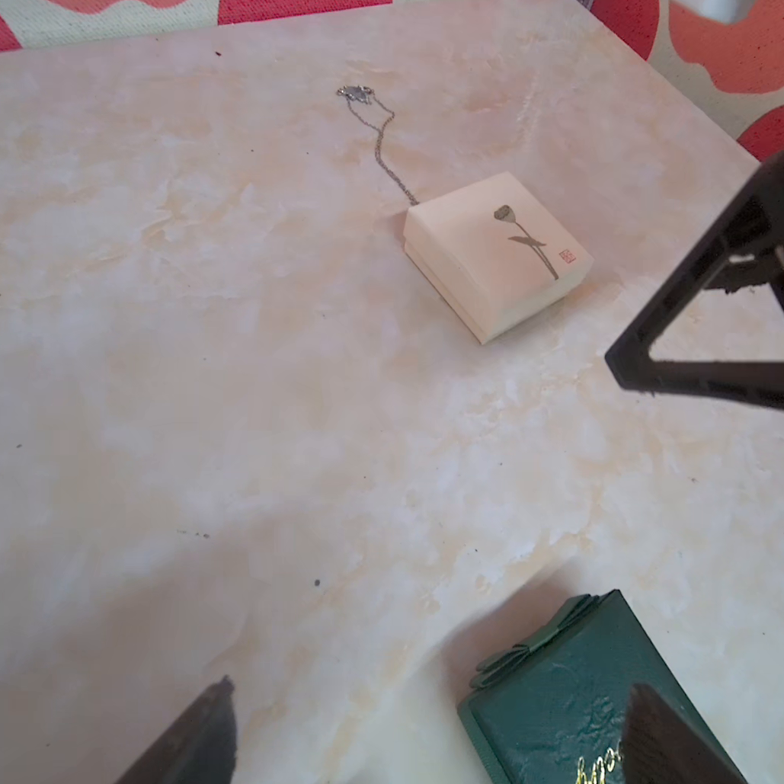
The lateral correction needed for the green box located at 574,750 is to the right.
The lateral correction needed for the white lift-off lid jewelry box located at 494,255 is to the right.
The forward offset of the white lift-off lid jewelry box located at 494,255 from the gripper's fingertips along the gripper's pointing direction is 25.7 cm.
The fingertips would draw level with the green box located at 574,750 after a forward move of 5.6 cm.
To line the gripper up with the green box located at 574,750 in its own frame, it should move 5.3 cm to the right and 10.5 cm down.
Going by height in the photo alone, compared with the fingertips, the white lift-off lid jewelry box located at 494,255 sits higher.
